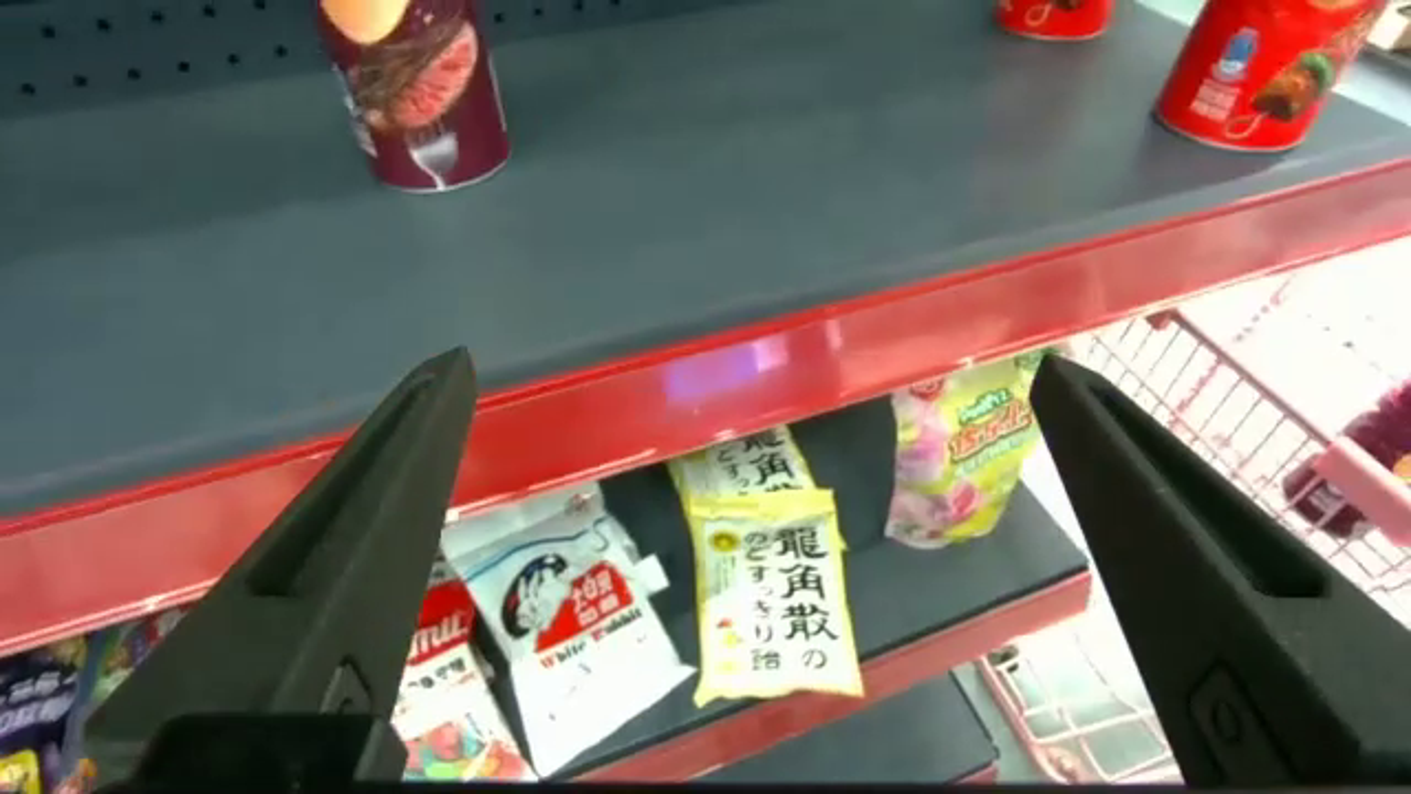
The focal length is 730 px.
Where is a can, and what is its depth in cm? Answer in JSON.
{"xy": [408, 54], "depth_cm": 28.4}
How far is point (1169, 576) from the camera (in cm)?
9.1
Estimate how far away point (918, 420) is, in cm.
56.9
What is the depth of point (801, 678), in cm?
57.0
